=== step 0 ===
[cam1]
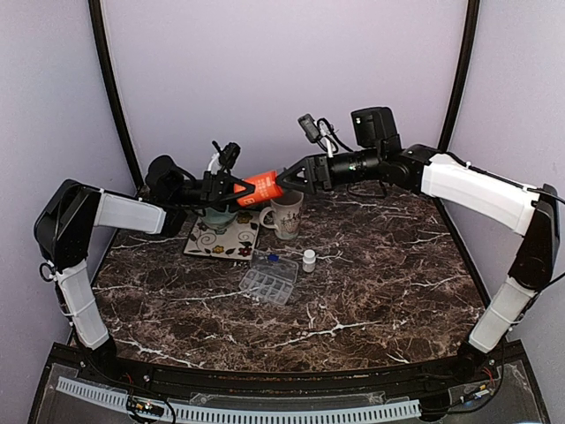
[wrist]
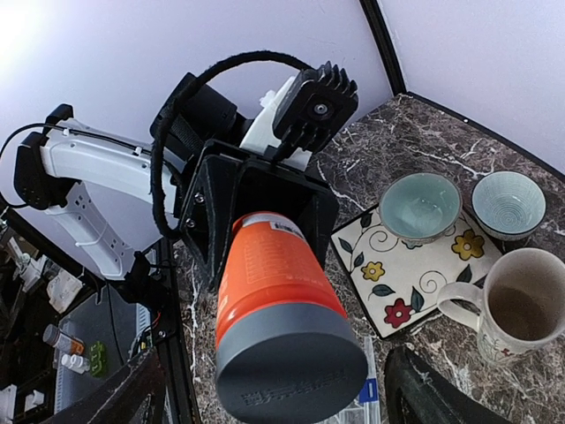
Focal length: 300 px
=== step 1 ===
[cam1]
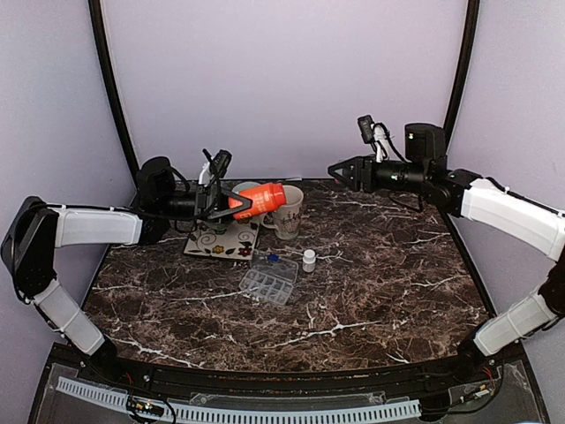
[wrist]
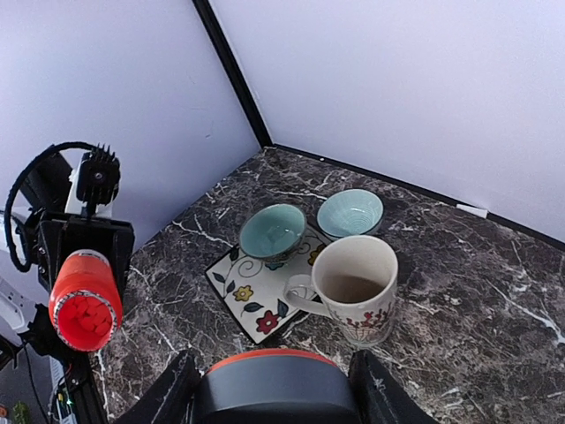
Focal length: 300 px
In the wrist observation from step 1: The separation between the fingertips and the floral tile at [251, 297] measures 0.41 metres.
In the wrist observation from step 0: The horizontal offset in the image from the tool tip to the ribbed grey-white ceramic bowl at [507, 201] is 0.34 metres to the right.
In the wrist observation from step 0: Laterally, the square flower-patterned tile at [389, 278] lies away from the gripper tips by 0.16 metres to the right.
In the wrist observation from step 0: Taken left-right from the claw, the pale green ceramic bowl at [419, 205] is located 0.21 metres to the right.
